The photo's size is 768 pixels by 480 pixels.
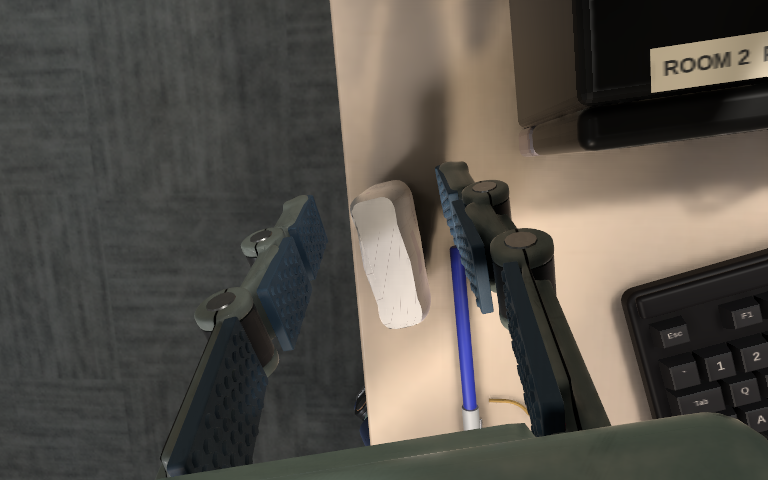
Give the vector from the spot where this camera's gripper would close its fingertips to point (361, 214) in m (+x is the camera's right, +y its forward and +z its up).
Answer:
(-0.007, -0.002, 0.004)

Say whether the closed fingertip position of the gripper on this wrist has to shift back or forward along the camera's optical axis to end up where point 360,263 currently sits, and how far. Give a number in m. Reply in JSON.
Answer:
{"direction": "forward", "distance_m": 0.092}

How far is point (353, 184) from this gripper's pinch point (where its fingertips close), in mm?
90

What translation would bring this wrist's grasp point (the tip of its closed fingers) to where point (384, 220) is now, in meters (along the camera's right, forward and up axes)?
(0.002, -0.001, 0.002)

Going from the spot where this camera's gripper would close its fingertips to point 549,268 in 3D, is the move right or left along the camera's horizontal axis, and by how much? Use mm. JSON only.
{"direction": "right", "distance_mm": 44}

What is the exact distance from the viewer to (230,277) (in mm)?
1058

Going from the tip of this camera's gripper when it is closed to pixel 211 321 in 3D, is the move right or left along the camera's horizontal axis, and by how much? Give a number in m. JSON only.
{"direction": "left", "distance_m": 0.044}

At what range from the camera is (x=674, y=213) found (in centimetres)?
24.3

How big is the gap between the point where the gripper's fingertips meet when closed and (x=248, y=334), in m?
0.071

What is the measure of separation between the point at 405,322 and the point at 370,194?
58 millimetres

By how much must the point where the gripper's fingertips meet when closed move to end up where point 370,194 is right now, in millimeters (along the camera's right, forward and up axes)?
(-4, 7, 13)

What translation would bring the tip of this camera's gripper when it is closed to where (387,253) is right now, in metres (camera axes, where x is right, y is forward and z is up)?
(0.004, 0.004, -0.012)

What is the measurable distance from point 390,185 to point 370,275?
0.165 feet

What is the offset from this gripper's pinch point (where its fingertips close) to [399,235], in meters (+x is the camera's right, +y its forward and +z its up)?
(0.008, 0.001, -0.004)

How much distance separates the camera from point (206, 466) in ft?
0.261

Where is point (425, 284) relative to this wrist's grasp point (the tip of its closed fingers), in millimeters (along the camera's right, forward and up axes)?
(23, 38, -28)

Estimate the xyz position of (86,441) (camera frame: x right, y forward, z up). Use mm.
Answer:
(-828, 1175, -561)

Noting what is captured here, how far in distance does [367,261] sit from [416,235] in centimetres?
3.5

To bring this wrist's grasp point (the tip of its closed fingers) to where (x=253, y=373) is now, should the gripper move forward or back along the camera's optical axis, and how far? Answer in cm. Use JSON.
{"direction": "back", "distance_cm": 5.8}

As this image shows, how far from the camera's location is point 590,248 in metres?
0.250
